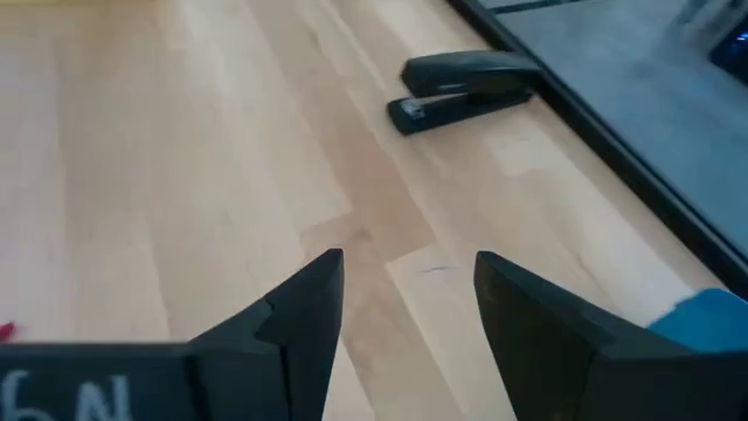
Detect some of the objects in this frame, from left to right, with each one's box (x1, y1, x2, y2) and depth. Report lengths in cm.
1. red object: [0, 323, 15, 343]; 20.9 cm
2. black stapler: [388, 51, 540, 136]; 31.2 cm
3. blue plastic object: [649, 289, 748, 353]; 21.2 cm

